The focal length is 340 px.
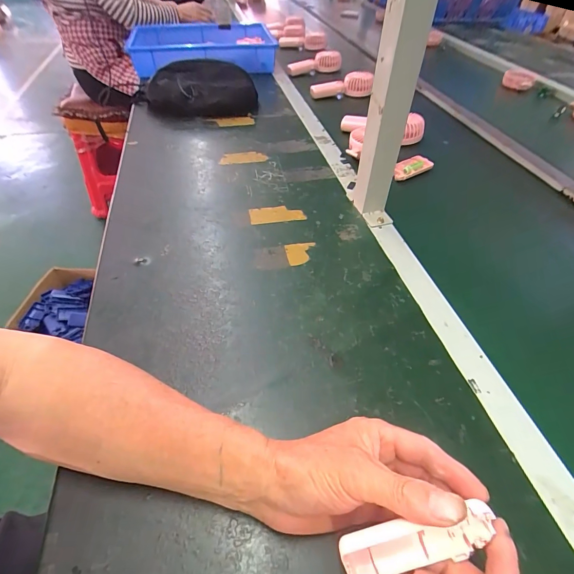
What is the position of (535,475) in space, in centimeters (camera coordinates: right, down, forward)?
(21.8, 16.5, 29.7)

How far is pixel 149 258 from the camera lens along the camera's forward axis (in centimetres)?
46.6

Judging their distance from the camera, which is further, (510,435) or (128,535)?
(510,435)

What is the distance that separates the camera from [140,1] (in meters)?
1.222

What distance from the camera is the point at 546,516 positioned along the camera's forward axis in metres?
0.274

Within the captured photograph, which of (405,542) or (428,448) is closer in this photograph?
(405,542)

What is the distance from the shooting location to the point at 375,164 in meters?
0.507

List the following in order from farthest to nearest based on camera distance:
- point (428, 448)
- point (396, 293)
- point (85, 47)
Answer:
point (85, 47) → point (396, 293) → point (428, 448)

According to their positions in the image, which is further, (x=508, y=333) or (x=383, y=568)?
(x=508, y=333)

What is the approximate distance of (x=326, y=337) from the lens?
0.387 m

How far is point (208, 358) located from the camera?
0.368 m

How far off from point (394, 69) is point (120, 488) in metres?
0.520

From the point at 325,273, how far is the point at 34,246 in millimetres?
1898

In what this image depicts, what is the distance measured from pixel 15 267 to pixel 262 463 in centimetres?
210.6

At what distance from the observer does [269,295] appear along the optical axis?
16.86 inches

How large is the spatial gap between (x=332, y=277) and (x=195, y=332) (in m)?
0.190

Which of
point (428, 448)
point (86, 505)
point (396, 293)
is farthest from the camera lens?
point (396, 293)

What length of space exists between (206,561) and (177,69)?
3.122ft

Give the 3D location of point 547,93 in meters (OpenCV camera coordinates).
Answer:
(0.820, -0.610, 1.064)

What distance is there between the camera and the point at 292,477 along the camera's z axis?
0.223 m

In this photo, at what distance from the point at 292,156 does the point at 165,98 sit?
42.3 centimetres

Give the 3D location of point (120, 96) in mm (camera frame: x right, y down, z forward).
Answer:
(-625, -715, 1269)

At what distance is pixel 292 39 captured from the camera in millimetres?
1424
